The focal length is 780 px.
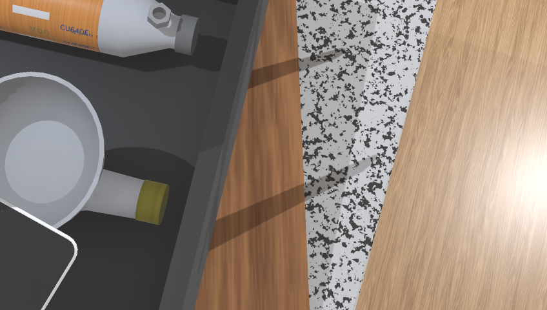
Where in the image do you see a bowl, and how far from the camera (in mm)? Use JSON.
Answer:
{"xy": [48, 146], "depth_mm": 531}

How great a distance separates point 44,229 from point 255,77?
23.0cm

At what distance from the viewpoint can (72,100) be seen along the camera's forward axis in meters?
0.516

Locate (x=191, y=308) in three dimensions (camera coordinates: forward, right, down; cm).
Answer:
(54.6, -5.7, 10.8)

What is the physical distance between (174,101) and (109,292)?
0.522ft

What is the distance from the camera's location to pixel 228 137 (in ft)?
1.750

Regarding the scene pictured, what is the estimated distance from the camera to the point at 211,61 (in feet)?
2.091

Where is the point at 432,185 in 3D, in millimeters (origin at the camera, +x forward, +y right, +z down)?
(1617, 331, 62)

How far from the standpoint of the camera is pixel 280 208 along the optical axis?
60.5 cm

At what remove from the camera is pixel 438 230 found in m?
1.586

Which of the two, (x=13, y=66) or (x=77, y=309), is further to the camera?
(x=13, y=66)

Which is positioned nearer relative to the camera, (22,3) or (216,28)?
(22,3)

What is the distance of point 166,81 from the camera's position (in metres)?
0.629

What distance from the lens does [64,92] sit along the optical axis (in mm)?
514

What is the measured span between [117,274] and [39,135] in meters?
0.120

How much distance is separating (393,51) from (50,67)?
11.16 inches

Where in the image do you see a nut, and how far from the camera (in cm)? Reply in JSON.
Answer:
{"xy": [161, 10], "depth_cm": 59.1}

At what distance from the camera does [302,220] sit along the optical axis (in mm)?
603

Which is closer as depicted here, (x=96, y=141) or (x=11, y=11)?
(x=96, y=141)
